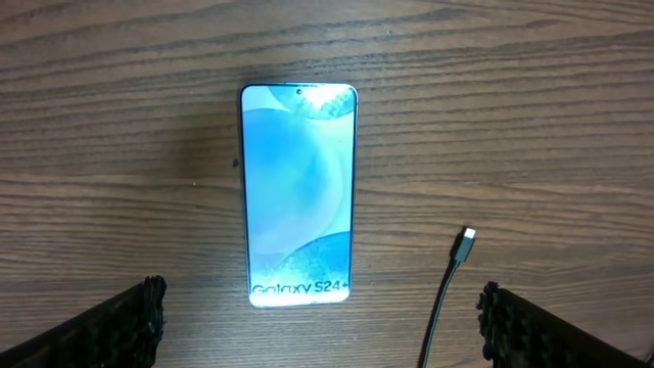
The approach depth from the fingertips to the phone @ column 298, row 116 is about 140 mm.
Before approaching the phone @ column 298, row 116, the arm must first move 18 mm to the left and 18 mm up.
